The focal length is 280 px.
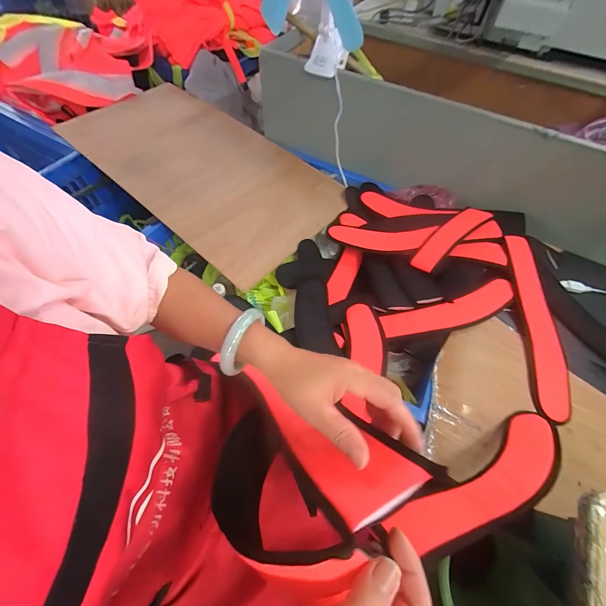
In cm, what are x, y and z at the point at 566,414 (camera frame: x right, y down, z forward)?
(51.1, 21.6, 54.6)

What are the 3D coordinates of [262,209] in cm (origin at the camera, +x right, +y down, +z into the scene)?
(-11.3, -26.0, 78.5)

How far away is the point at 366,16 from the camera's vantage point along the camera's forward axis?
0.996 metres

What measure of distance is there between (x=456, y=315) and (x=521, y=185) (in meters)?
0.467

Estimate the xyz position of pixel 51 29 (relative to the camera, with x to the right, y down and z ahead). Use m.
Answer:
(-0.945, -1.025, 1.058)

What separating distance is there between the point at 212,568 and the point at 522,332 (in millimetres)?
734

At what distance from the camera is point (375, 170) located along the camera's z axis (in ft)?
3.070

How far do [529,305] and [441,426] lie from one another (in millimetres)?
374

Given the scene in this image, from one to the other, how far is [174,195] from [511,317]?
91.5 centimetres

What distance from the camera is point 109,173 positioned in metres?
0.832

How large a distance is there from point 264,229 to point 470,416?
62.9 centimetres

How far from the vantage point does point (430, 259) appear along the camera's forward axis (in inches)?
27.83

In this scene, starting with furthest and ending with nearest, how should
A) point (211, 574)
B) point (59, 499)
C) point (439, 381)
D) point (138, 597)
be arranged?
1. point (439, 381)
2. point (211, 574)
3. point (138, 597)
4. point (59, 499)

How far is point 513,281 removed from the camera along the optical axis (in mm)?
673

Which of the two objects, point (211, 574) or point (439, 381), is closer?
point (211, 574)

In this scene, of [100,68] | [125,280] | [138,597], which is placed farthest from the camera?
[100,68]

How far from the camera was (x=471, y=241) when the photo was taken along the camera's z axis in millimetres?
705

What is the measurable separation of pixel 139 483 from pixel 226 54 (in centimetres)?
147.8

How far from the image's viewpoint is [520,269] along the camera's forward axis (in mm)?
685

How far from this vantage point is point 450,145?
75.0 cm

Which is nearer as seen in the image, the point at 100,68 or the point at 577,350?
the point at 577,350

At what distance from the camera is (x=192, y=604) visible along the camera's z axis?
1.159ft

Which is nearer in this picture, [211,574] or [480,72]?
[211,574]
